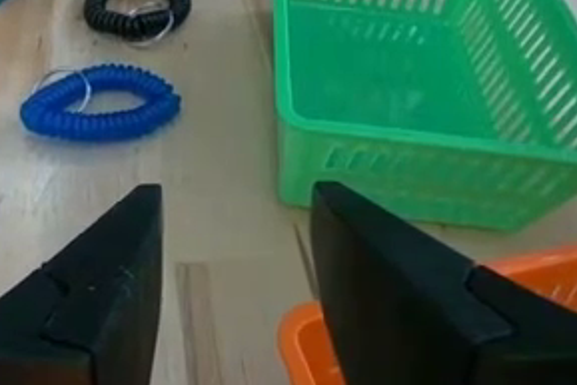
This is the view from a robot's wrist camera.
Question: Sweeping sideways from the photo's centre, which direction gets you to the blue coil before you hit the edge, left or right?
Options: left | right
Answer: left

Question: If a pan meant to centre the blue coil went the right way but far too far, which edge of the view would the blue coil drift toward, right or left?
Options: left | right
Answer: right

